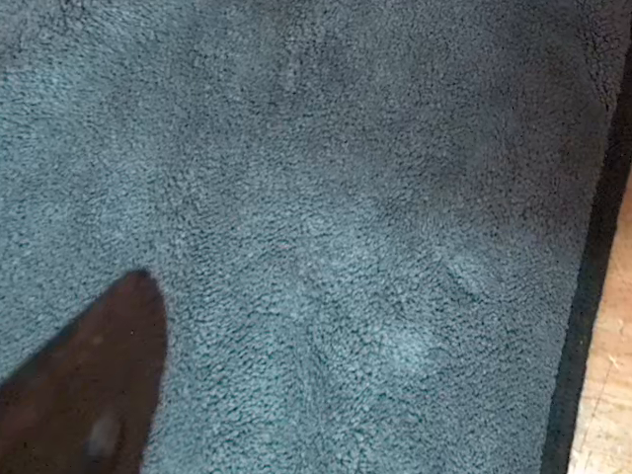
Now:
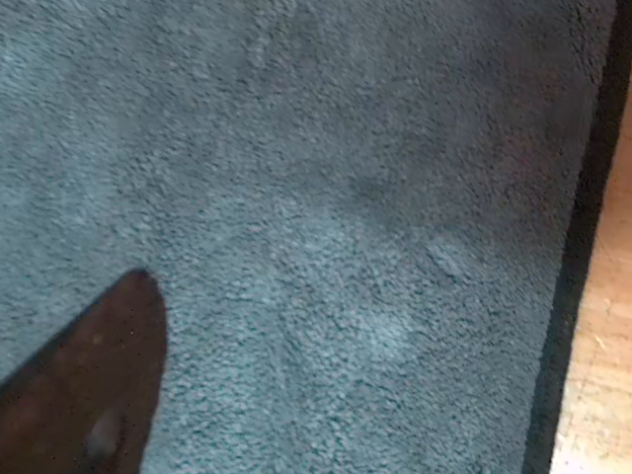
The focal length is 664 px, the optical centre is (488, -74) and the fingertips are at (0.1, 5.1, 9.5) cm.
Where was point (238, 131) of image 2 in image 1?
[269, 152]
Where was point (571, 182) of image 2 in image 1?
[586, 205]
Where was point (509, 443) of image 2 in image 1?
[525, 458]
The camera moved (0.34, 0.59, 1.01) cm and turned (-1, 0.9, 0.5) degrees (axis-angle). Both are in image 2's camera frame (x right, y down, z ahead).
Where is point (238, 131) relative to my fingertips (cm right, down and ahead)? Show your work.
Match in image 1: (269, 152)
Lens distortion: small
With the camera's turn undone = (269, 152) rotated by (1, -0.9, -0.5) degrees = (261, 142)
Disparity in x = 261 − 238 = 23 px
Pixels from centre = 261 − 488 = -227 px
Depth = (focal length × move right − pixels from centre × move ahead) / disparity = (664 × 0.34 − (-227) × 1.01) / 23 = (225.76 − (-229.27)) / 23 = 455.03 / 23 = 19.8 cm
Right of the camera ≈ -7.5 cm
Down from the camera ≈ 5.7 cm
From the fingertips = (right, down, depth) − fingertips = (-7.5, 5.7, 19.8) − (0.1, 5.1, 9.5) = (-7.6, 0.6, 10.3) cm
Between the fingers? no
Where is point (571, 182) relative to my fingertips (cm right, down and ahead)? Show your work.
Match in image 1: (586, 205)
Lens distortion: small
With the camera's turn undone = (586, 205) rotated by (1, -0.9, -0.5) degrees = (577, 190)
Disparity in y = 190 − 182 = 8 px, too small to triangulate
Depth by eye ≈ 20.8 cm
Right of the camera ≈ 2.6 cm
Down from the camera ≈ 7.5 cm
From the fingertips = (right, down, depth) − fingertips = (2.6, 7.5, 20.8) − (0.1, 5.1, 9.5) = (2.5, 2.4, 11.3) cm
Between the fingers? no
